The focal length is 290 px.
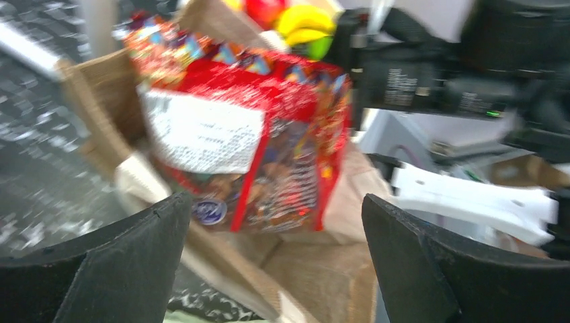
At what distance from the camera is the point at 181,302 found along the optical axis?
418 mm

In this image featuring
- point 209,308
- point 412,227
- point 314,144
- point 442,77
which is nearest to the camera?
point 412,227

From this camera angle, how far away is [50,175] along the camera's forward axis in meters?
0.368

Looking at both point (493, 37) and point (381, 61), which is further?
point (381, 61)

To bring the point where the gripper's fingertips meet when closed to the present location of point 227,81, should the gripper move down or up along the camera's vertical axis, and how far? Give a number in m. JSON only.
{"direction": "up", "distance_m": 0.082}

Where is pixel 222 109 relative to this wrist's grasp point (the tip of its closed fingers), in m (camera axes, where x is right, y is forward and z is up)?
(-0.043, 0.080, 0.061)

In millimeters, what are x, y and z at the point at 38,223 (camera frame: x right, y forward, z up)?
(-299, 355, -73)

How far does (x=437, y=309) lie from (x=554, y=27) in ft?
0.590

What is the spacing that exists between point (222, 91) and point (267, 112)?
3.9 centimetres

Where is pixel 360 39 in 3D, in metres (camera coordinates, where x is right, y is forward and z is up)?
(0.062, 0.222, 0.096)

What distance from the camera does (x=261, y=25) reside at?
523 millimetres

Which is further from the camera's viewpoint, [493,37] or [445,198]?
[445,198]

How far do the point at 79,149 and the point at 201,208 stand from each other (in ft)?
0.774

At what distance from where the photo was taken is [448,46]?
0.215 meters

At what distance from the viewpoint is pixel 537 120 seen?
0.209 meters

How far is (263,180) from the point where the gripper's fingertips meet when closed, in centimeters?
12.2

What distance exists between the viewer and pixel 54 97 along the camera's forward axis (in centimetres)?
38.1

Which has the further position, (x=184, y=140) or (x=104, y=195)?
(x=104, y=195)

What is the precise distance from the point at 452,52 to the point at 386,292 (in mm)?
185

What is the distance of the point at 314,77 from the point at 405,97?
76mm

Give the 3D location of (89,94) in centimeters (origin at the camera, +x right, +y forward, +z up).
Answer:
(-12.8, 19.3, 4.7)

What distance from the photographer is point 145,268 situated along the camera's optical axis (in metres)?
0.100

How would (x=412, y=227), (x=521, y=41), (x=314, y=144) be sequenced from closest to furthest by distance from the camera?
(x=412, y=227)
(x=521, y=41)
(x=314, y=144)

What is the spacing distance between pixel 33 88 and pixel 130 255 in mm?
413

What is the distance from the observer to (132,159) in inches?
7.97

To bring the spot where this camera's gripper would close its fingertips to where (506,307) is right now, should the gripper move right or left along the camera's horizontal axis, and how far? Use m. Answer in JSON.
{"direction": "right", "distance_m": 0.047}

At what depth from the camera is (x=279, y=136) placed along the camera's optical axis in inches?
9.89
